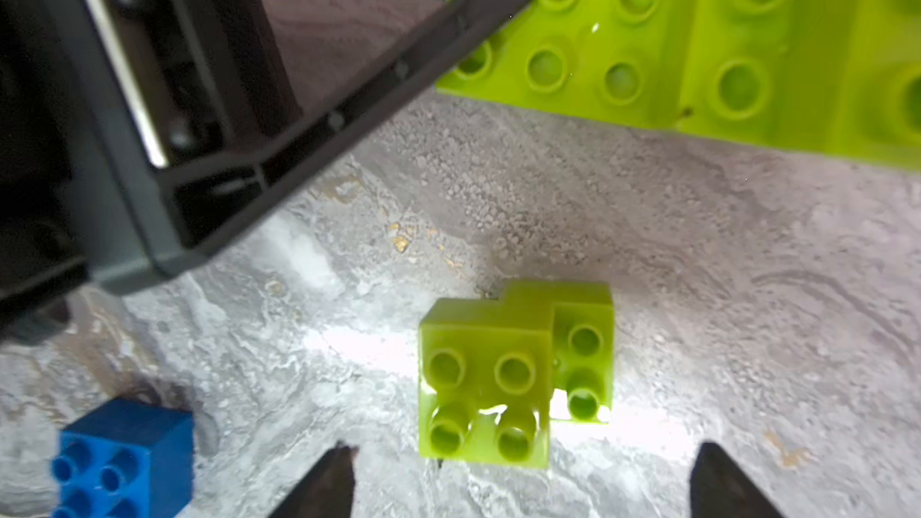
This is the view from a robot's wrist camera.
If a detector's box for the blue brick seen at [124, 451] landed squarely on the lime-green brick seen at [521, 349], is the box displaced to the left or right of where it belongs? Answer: right
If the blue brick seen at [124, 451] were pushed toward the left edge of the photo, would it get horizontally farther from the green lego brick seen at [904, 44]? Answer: yes
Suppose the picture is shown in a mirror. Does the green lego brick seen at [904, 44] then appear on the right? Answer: no
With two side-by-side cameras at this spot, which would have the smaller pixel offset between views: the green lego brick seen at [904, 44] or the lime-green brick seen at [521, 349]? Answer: the lime-green brick
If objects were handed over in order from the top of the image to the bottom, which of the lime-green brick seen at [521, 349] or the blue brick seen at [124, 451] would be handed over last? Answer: the blue brick
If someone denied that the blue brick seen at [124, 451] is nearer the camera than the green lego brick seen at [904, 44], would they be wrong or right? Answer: right
